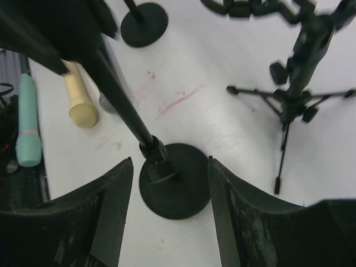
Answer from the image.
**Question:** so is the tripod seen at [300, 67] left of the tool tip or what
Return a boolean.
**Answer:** false

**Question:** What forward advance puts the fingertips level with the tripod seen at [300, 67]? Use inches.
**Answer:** 3.0

